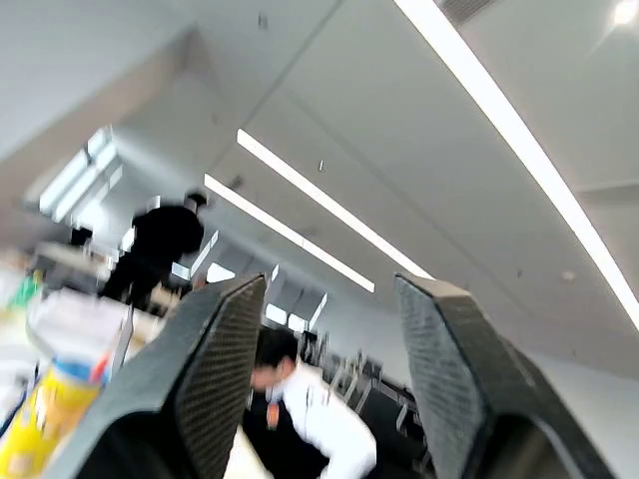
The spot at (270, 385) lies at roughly 1.117 meters from the camera.
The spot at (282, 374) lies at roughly 1.108 meters from the camera.
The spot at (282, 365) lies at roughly 1.096 meters from the camera.
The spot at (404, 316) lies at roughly 0.086 meters from the camera.
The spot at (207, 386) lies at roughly 0.061 meters from the camera.
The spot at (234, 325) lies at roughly 0.073 meters from the camera.
